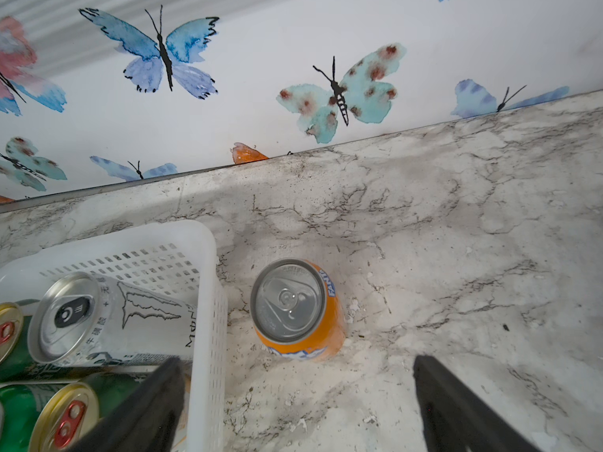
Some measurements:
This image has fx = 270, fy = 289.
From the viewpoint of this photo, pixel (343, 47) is 29.0 cm away.
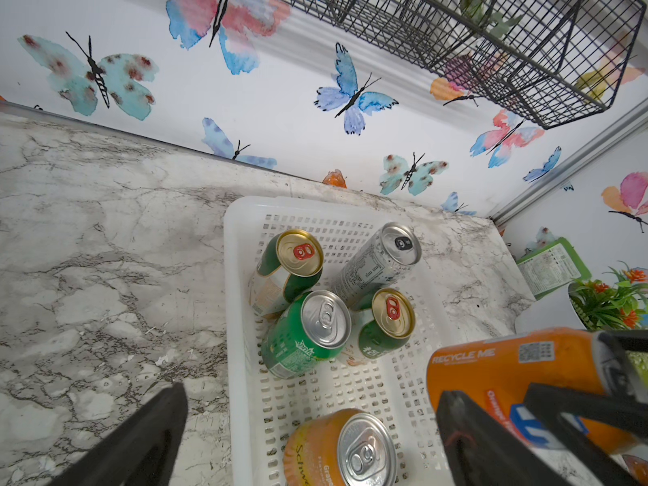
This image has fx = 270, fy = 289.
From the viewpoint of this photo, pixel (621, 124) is 57.7 cm away.
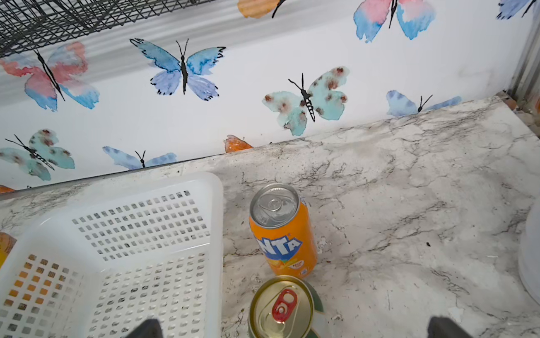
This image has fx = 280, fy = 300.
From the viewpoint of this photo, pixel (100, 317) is 37.9 cm away.
